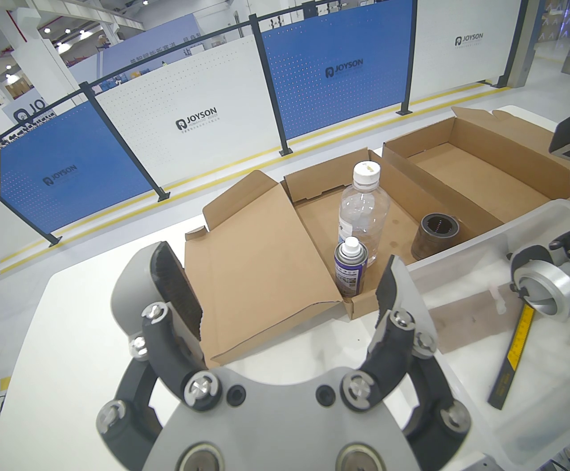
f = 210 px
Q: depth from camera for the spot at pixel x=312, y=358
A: The depth at the spot at pixel x=312, y=358 is 0.30 m.
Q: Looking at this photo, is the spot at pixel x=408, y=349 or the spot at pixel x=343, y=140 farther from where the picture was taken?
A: Of the spot at pixel x=408, y=349 and the spot at pixel x=343, y=140, the more remote from the camera is the spot at pixel x=343, y=140.
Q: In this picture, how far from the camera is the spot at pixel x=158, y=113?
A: Relative to the camera, the spot at pixel x=158, y=113 sits at a depth of 1.88 m.
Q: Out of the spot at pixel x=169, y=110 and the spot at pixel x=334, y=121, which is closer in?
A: Of the spot at pixel x=169, y=110 and the spot at pixel x=334, y=121, the lower depth value goes to the spot at pixel x=169, y=110.
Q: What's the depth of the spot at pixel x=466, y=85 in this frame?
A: The image puts the spot at pixel x=466, y=85 at a depth of 2.43 m.
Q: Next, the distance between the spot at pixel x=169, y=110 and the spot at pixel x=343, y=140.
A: The distance of the spot at pixel x=169, y=110 from the spot at pixel x=343, y=140 is about 1.75 m.
